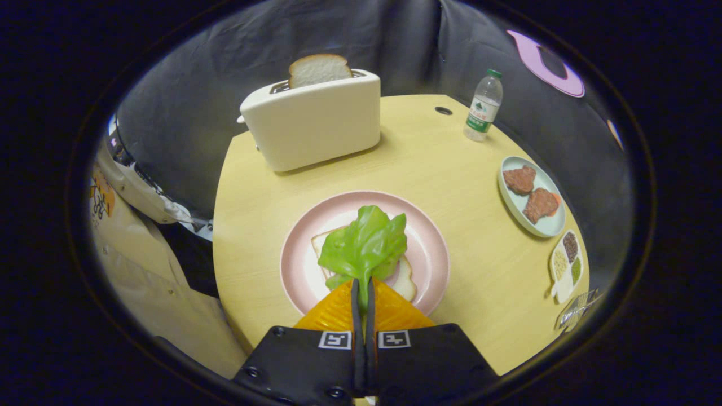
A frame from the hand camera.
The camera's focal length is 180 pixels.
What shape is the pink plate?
Round, like a circle
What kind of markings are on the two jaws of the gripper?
Each jaw has a small black and white square-patterned marker on it.
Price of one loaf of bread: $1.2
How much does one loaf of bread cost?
One loaf of bread costs $1.2.
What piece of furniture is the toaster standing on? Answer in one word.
Table
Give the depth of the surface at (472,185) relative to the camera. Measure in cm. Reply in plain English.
About 28.6 centimeters from the camera.
